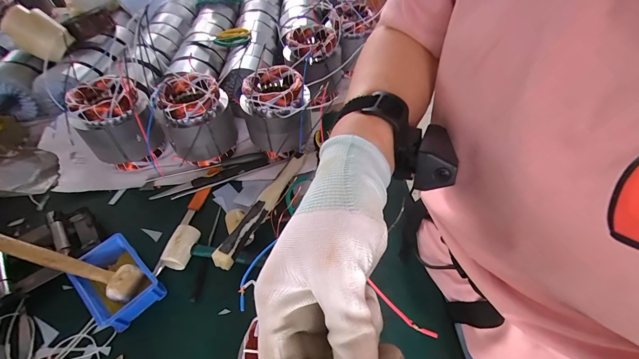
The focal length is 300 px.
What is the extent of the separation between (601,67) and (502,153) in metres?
0.074

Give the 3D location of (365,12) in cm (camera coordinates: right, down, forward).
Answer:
(13.1, -48.2, 85.6)

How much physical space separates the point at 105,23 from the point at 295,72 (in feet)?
2.274

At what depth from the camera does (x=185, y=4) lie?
110.9 cm

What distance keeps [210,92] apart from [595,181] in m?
0.611

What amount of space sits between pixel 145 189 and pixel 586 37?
30.08 inches

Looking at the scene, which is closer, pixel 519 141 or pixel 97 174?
pixel 519 141

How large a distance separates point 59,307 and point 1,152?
487 mm

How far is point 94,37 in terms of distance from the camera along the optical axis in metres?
0.915

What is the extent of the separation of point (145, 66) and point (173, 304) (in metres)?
0.612

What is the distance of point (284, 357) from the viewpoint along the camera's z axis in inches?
5.74

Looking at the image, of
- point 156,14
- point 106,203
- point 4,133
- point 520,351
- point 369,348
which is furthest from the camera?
point 156,14

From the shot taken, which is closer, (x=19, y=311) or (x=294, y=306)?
(x=294, y=306)

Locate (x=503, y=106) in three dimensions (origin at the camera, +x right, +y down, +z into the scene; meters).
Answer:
(0.127, -0.051, 0.206)

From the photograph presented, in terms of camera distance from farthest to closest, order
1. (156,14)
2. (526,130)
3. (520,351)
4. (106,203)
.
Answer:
1. (156,14)
2. (106,203)
3. (520,351)
4. (526,130)

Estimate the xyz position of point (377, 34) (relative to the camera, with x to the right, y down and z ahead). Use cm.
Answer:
(5.6, -14.2, 29.2)

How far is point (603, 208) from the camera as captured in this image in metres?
0.161

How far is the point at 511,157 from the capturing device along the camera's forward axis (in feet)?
0.688

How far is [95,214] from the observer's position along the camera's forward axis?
0.630 meters

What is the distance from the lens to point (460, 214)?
0.940 ft

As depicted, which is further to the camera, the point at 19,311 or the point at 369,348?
the point at 19,311

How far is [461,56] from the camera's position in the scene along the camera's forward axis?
223mm

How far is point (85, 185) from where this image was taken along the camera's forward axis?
2.217ft
